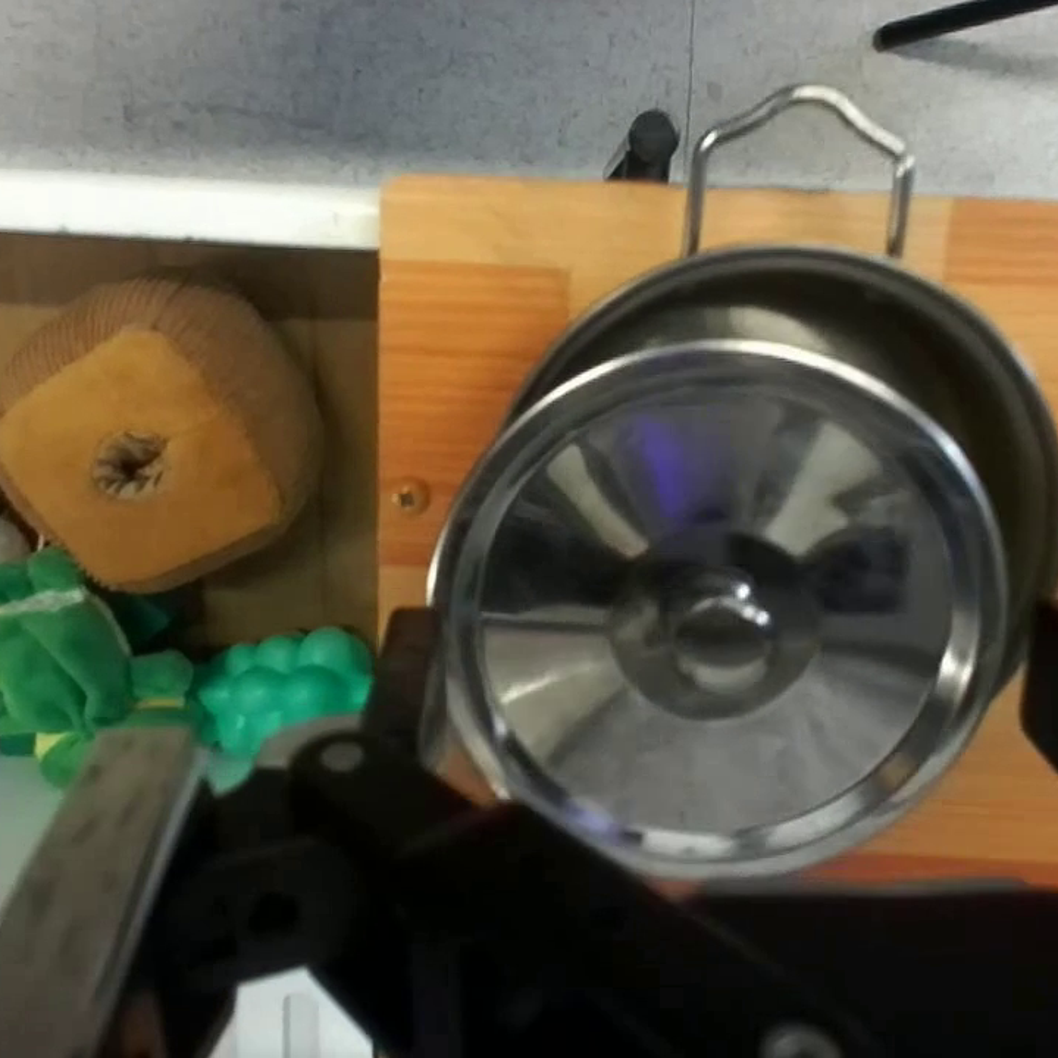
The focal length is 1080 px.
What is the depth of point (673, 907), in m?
0.08
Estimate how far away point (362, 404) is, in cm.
30.4
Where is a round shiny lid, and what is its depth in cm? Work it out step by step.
Position in the image: (625, 735)
Endpoints: (479, 463), (960, 744)
Size in pixels = sqrt((960 - 479)^2 + (744 - 463)^2) = 557 px
True size ≈ 9.7 cm
Distance from the camera = focal length * true size / size in pixels = 1080 * 9.7 / 557 = 18.8 cm
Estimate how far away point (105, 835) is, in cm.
9.8
